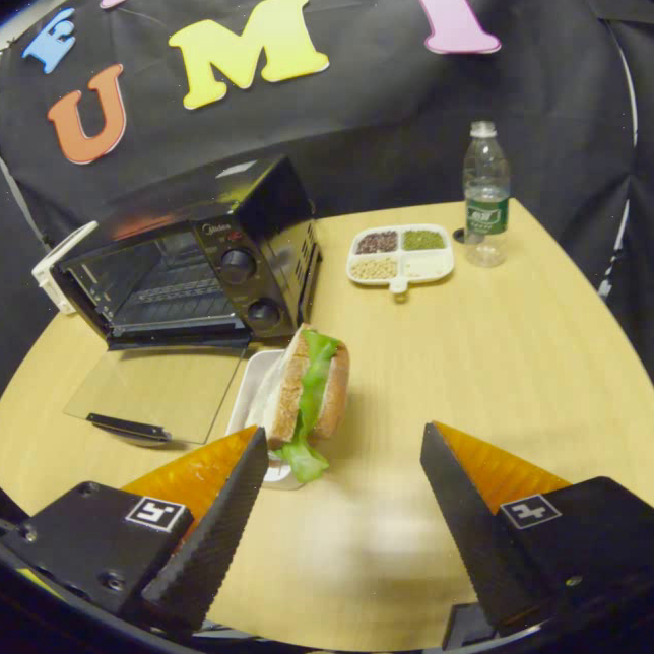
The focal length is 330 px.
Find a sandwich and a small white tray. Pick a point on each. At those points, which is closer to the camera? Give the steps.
Sandwich: at (300, 401), depth ≈ 19.3 cm
Small white tray: at (426, 264), depth ≈ 44.6 cm
Compare the depths: 19.3 < 44.6
Answer: sandwich
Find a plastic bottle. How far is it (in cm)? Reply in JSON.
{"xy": [484, 157], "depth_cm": 32.7}
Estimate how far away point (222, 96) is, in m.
0.579
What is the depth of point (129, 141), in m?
0.657
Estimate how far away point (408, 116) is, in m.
0.571
